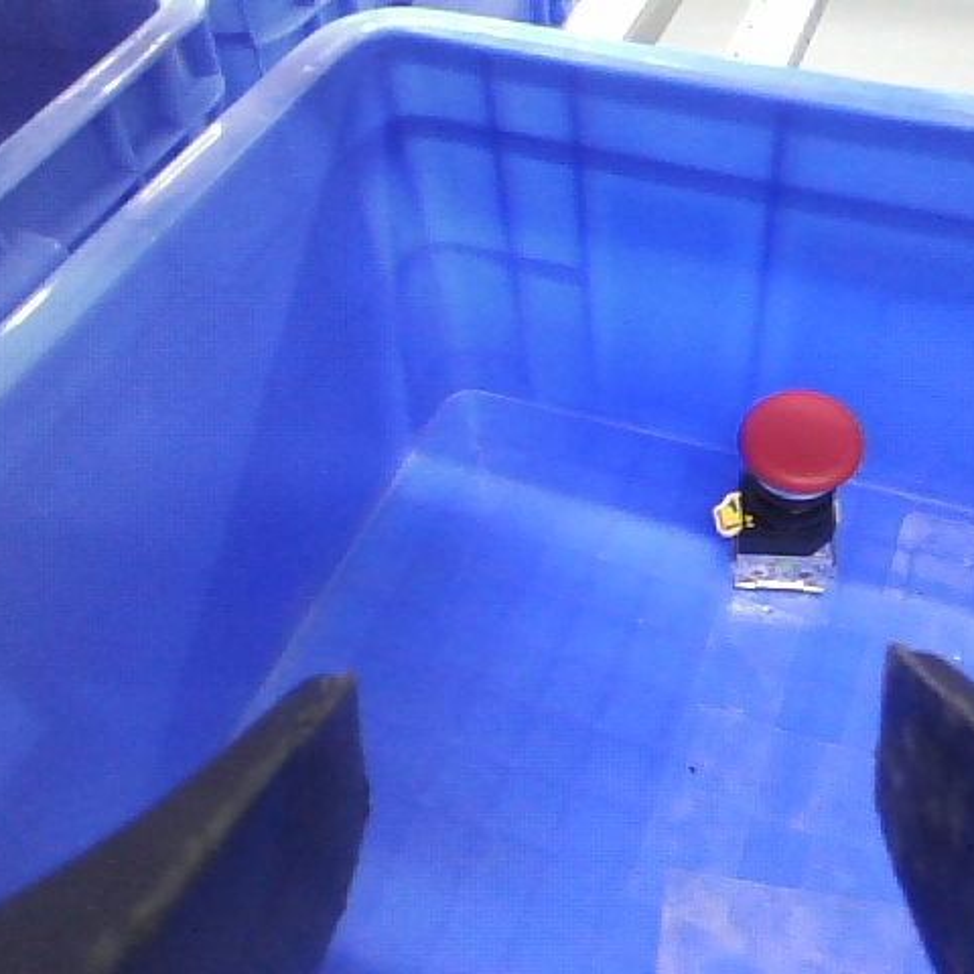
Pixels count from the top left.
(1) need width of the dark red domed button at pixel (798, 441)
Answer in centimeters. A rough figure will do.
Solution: 4cm
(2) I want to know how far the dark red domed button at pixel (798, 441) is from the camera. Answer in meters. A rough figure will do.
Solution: 0.31m
